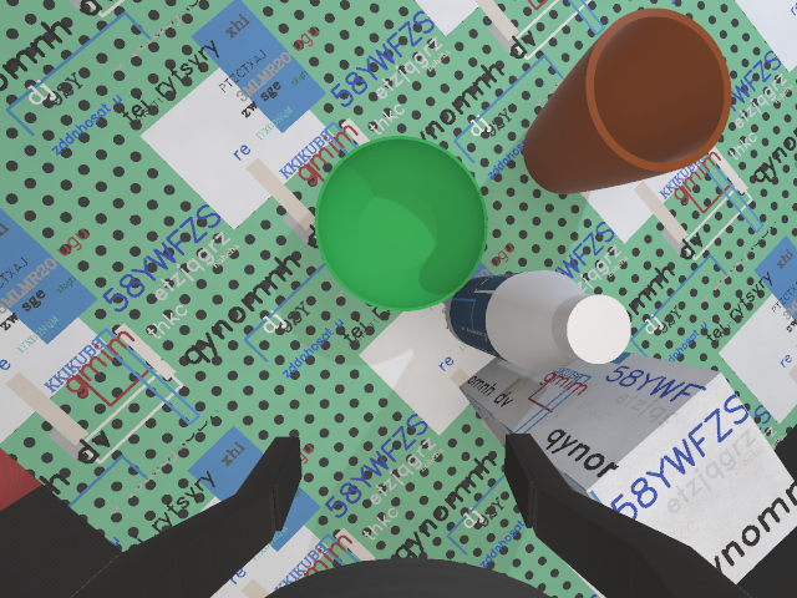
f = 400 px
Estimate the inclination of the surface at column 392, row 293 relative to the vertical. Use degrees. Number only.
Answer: 47
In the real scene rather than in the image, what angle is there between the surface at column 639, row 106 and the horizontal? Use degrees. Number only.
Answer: 83
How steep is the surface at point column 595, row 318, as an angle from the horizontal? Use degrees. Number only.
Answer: 0
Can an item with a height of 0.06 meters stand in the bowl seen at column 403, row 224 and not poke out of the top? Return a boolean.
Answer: false
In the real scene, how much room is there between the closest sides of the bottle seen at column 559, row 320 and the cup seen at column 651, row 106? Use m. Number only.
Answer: 0.08
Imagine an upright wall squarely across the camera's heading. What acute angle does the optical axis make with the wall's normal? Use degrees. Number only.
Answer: 82
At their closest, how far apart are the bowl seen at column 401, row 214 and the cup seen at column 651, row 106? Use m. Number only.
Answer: 0.05
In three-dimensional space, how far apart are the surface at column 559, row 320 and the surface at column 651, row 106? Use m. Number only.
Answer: 0.21
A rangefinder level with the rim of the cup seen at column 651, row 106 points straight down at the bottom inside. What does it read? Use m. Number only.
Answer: 0.10
